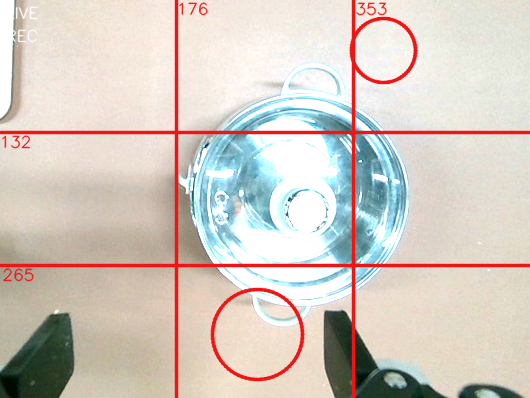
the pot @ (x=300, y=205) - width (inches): 9.5
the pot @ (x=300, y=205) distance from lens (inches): 16.8
